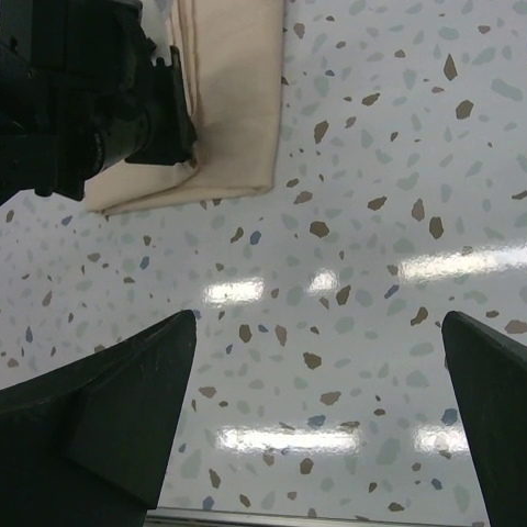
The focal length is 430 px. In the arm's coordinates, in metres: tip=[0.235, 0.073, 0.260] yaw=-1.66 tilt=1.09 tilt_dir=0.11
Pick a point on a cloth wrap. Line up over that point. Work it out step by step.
Cloth wrap: at (232, 99)
Where the gripper would land: (423, 337)
Gap right in the image ≈ -0.189 m
Gap up in the image ≈ 0.256 m
Image right, in the arm's axes = (cos(yaw), sin(yaw)) = (cos(-1.66), sin(-1.66)) = (-0.089, -0.996)
Image up, in the arm's axes = (-sin(yaw), cos(yaw)) = (0.996, -0.089)
Move = gap right · image right + gap up · image up = -0.189 · (-0.089, -0.996) + 0.256 · (0.996, -0.089) = (0.272, 0.165) m
Target = tip + move = (0.235, 0.073) + (0.272, 0.165) = (0.507, 0.238) m
Length of the move = √(0.272² + 0.165²) = 0.318 m
Lined up before moving (within 0.02 m)? 0.318 ≥ 0.02, so no
